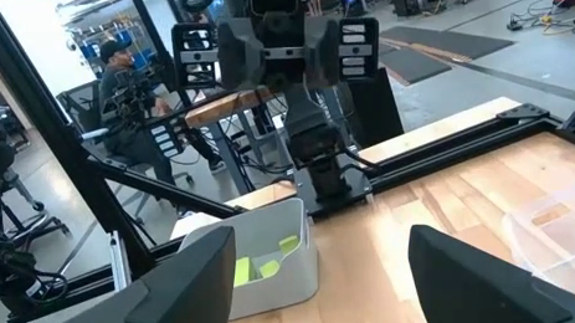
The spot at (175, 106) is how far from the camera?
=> About 212.7 cm from the camera.
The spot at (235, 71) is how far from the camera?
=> About 35.4 cm from the camera.
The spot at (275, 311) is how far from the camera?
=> About 51.9 cm from the camera.
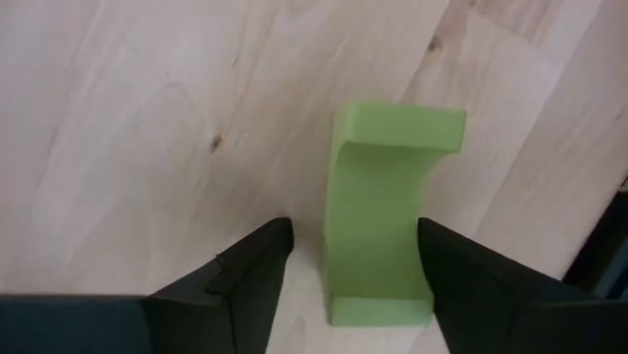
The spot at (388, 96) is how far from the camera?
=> About 9.7 cm from the camera.
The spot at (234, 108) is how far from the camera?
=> About 9.5 cm from the camera.
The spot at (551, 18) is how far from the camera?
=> About 9.4 cm from the camera.
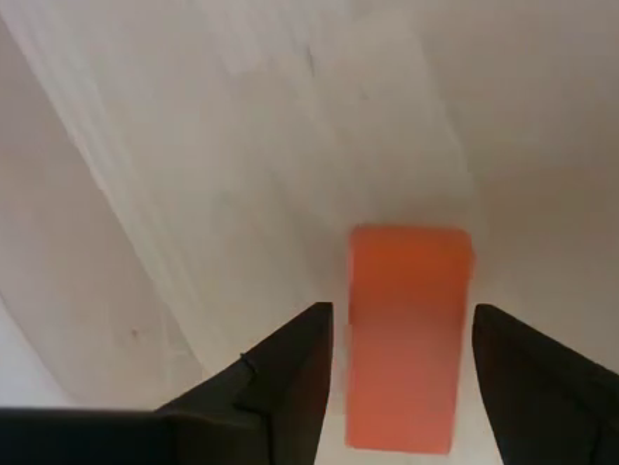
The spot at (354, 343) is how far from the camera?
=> About 12.1 cm from the camera.
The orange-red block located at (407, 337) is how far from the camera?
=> About 11.7 cm from the camera.
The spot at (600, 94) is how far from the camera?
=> About 10.8 cm from the camera.
